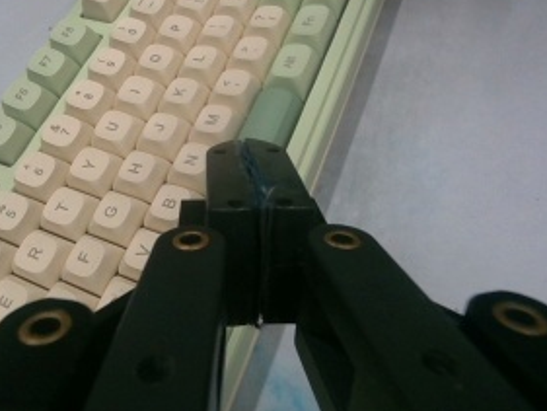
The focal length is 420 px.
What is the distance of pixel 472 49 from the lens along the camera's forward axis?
200 mm

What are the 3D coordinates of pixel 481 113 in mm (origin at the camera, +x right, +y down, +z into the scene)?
(84, -38, 184)

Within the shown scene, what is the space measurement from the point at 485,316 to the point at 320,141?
4.20 inches

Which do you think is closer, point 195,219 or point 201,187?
point 195,219

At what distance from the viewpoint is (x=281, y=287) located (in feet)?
0.296

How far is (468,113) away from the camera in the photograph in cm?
18.5

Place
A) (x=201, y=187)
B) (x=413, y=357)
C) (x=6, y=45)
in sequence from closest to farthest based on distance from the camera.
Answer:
(x=413, y=357)
(x=201, y=187)
(x=6, y=45)

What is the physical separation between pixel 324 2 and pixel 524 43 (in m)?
0.090

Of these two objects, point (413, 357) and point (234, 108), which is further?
point (234, 108)

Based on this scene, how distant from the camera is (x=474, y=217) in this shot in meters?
0.164

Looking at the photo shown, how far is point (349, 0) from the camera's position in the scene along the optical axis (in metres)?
0.193

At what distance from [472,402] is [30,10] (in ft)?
1.029

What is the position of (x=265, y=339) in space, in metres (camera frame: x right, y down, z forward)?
(-0.003, 0.047, 0.149)

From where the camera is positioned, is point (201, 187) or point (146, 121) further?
point (146, 121)

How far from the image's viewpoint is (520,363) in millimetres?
59

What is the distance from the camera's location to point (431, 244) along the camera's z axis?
0.526ft

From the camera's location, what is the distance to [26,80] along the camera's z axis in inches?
6.64

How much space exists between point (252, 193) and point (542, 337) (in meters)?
0.055

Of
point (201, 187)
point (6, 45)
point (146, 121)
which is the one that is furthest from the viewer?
point (6, 45)

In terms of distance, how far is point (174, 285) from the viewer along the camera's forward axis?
0.218ft

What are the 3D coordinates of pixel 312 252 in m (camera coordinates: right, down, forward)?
(0.007, 0.009, 0.079)

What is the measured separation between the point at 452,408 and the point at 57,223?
0.445 ft

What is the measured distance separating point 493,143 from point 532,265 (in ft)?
0.166
